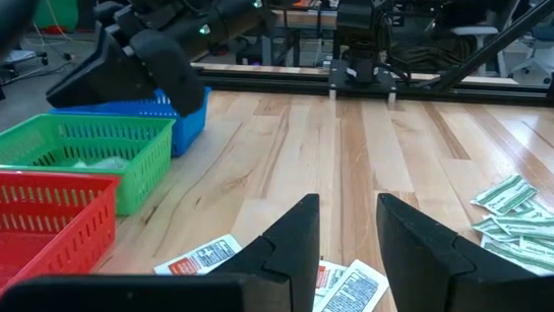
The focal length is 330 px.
The TCP must translate sideways to align with the green bin at (44, 145), by 12.2 inches left.
The green bin at (44, 145) appears at a camera distance of 13.9 inches.
